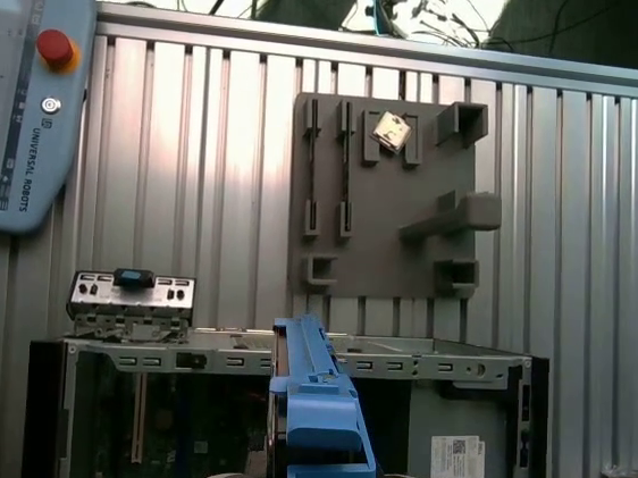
Toward which side of the frame must the red button be moved to get to the small chip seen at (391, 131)? Say left or right. -> right
Check this for me: is the small chip narrower than 0.8 in? Return a boolean. -> false
with the red button as reference, is the small chip up or down in the image -> down
